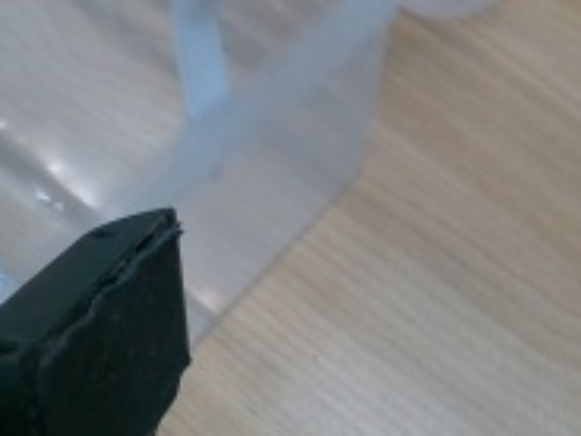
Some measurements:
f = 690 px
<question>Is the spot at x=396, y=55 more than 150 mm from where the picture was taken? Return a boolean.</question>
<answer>True</answer>
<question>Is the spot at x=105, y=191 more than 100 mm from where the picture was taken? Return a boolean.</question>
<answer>True</answer>
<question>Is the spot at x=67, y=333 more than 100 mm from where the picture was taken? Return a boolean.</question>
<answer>False</answer>
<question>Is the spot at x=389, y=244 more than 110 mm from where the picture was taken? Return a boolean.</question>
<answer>True</answer>
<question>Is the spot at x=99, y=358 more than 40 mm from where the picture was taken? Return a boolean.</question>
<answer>True</answer>
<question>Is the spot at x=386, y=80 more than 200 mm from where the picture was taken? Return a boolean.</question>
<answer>True</answer>
